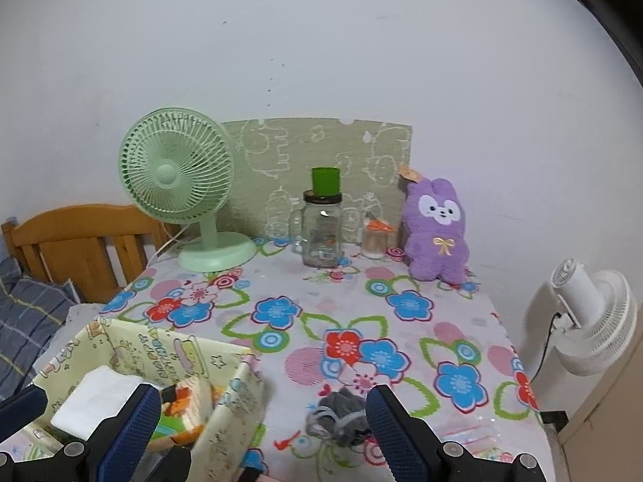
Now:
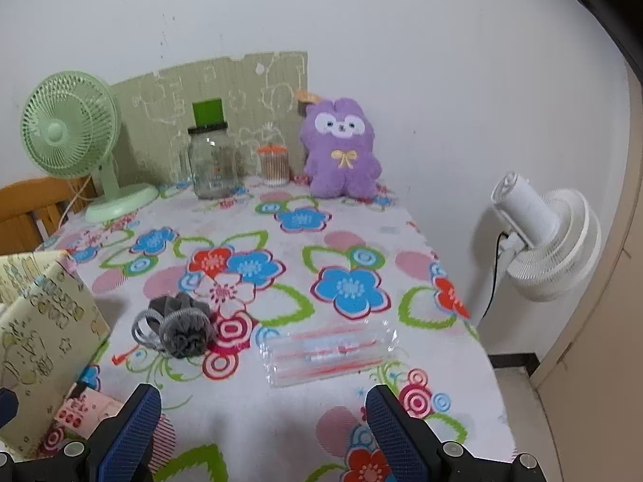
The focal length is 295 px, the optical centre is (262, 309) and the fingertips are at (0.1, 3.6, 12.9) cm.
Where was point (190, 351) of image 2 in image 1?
[356, 443]
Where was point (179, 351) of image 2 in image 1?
[346, 443]
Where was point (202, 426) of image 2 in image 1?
out of view
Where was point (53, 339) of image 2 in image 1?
[238, 436]
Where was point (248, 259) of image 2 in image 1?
[377, 348]
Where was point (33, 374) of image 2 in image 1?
[223, 472]
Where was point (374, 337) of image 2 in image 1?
[487, 432]
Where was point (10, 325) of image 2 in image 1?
[216, 436]
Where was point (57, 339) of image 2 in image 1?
[240, 436]
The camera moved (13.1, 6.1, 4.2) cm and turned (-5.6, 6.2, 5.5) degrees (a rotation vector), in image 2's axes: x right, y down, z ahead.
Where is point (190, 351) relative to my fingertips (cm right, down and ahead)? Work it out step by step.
Match in image 1: (356, 443)
Lens distortion: too large to triangulate
Depth by eye ≈ 23.6 cm
Right of the camera ≈ -5.9 cm
Down from the camera ≈ 3.5 cm
Offset = (right, down, depth) − fingertips = (-5.9, 3.5, 23.6) − (0.1, 3.6, 12.9) = (-6.0, -0.1, 10.7) cm
Would the fingertips close on that exact spot? no
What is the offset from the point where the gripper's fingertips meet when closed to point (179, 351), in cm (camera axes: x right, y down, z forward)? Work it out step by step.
Match in image 1: (346, 443)
Lens distortion: too large to triangulate
Depth by eye ≈ 22.5 cm
Right of the camera ≈ -6.6 cm
Down from the camera ≈ 3.4 cm
Offset = (right, down, depth) − fingertips = (-6.6, 3.4, 22.5) − (0.1, 3.6, 12.9) = (-6.7, -0.2, 9.6) cm
Would the fingertips close on that exact spot? no
